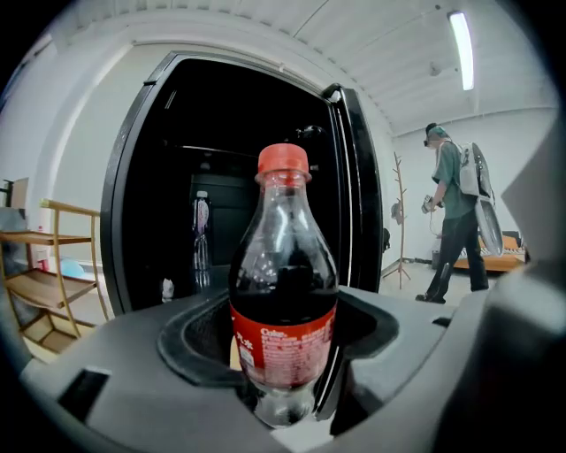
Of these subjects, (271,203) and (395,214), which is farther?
(395,214)

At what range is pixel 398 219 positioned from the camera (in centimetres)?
136.9

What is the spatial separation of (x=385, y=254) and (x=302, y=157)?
2.160 meters

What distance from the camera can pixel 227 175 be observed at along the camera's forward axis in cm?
41.8

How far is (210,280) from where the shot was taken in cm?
34.7

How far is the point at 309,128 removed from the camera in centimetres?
26.0

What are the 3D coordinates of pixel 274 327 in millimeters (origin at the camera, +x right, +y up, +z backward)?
(-5, -70, -77)

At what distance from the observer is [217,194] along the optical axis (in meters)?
0.404

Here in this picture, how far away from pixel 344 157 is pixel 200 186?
1.317ft

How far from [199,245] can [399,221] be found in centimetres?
199.3

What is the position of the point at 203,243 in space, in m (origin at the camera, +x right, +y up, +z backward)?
(-0.235, -0.056, -0.363)

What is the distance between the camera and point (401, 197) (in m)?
1.361

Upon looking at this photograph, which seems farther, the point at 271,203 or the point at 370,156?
the point at 370,156

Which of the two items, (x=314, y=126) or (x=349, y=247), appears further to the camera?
(x=314, y=126)

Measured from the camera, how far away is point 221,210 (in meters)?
0.414

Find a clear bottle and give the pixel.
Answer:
(202, 226)

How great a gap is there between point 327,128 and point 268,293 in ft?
1.052

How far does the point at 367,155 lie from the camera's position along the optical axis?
201mm
